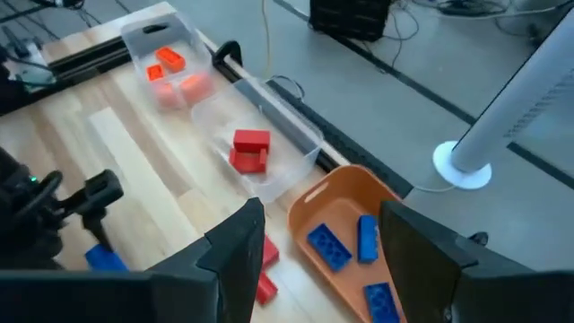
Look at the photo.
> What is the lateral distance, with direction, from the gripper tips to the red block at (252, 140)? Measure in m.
left: 0.078 m
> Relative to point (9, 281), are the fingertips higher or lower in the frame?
higher
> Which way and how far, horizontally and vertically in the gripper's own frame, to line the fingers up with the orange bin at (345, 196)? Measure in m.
right: 0.076 m; down: 0.158 m
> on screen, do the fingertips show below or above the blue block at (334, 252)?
above
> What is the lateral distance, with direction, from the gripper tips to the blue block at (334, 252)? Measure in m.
right: 0.049 m
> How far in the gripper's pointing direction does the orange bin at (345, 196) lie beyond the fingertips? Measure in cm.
approximately 32.4 cm
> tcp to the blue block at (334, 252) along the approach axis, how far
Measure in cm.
approximately 24.2 cm
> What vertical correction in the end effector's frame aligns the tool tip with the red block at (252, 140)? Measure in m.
down: 0.081 m
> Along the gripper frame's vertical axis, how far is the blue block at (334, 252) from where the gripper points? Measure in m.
down: 0.203 m
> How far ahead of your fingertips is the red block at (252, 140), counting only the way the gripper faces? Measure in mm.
approximately 384 mm
